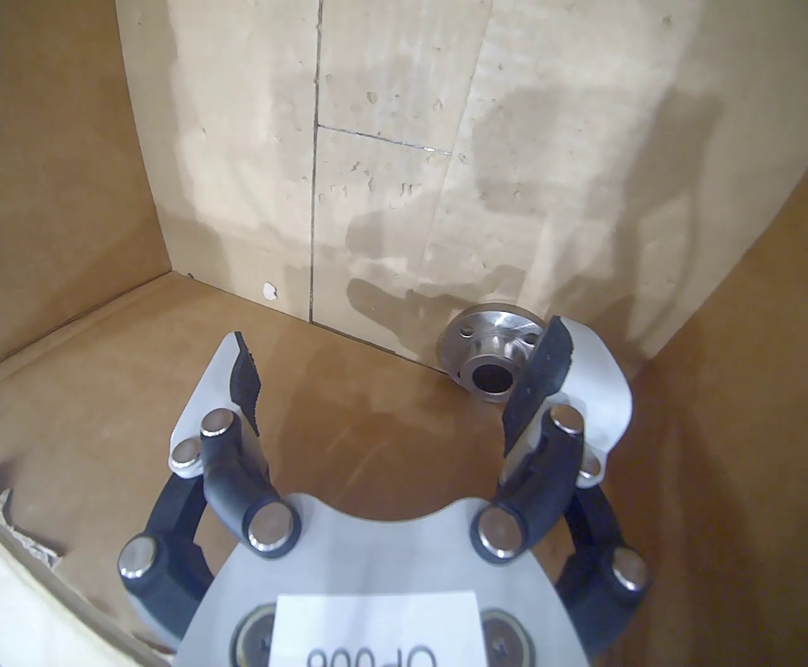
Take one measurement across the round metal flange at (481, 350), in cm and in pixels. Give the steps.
Actual size ≈ 5.1 cm
Opposite edges: (463, 387), (506, 304)
Size in the image = √((506 − 463)² + (387 − 304)²) = 93 px
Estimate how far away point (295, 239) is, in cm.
17.2
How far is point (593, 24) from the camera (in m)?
0.087
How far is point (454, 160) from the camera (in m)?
0.125
